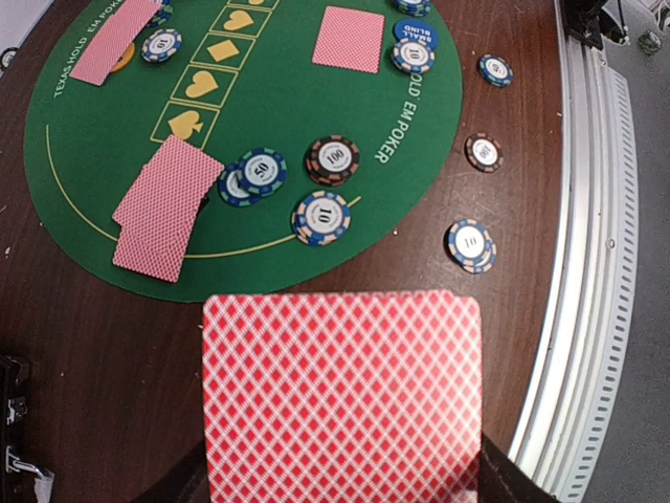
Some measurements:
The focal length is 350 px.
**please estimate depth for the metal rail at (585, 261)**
The metal rail at (585, 261) sits about 30.1 cm away.

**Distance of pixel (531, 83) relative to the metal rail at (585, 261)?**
Around 20.7 cm, point to point.

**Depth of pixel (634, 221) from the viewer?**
It's about 31.5 cm away.

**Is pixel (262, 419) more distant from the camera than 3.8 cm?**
yes

